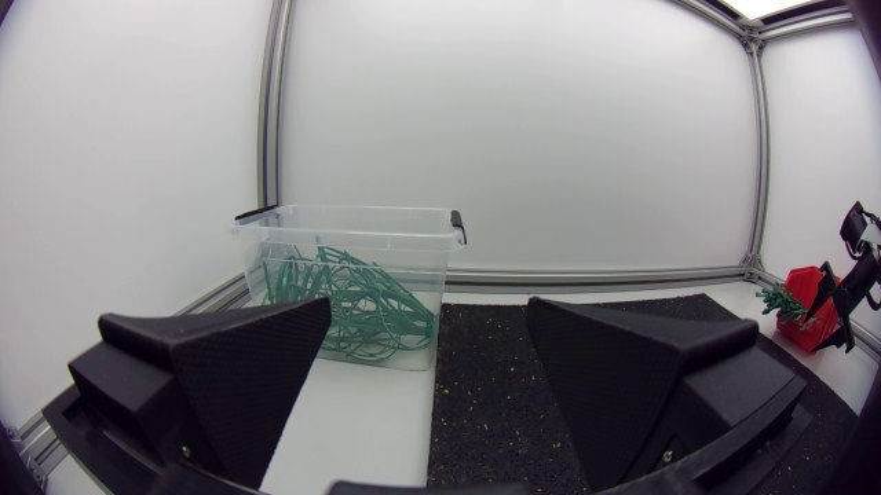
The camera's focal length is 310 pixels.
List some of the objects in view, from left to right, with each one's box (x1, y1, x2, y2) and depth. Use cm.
1. clear plastic bin: [231, 205, 467, 370], 31.5 cm
2. green cable: [263, 246, 435, 362], 33.2 cm
3. black speckled mat: [428, 294, 856, 495], 25.5 cm

